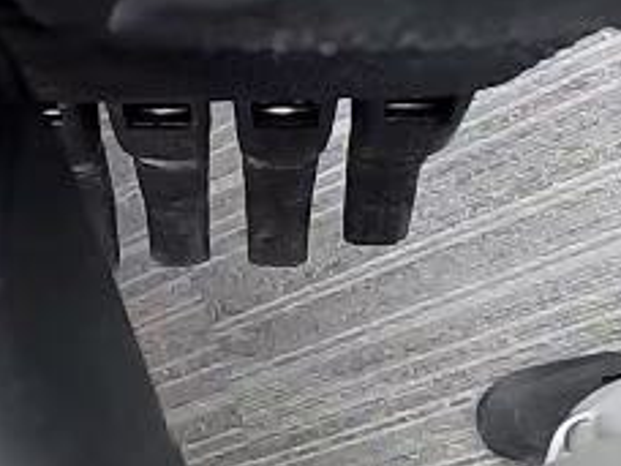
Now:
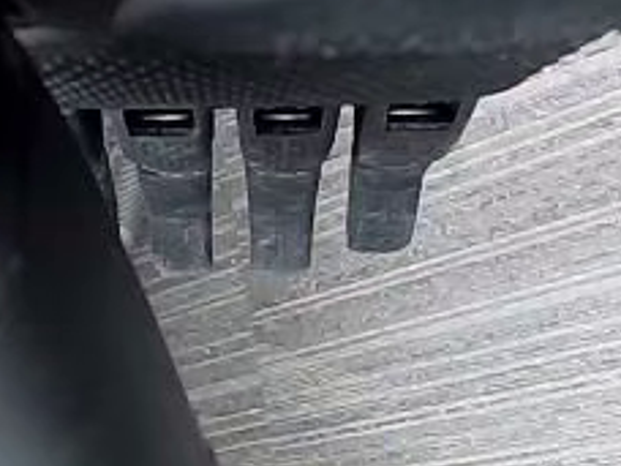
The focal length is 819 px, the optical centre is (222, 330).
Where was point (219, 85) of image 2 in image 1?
on the gripper
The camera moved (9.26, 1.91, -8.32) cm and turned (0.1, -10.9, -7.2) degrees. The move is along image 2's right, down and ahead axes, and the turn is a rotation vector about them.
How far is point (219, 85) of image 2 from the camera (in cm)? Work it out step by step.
Match in image 1: it moves with the camera, so can't triangulate
Depth by eye ≈ 8.8 cm
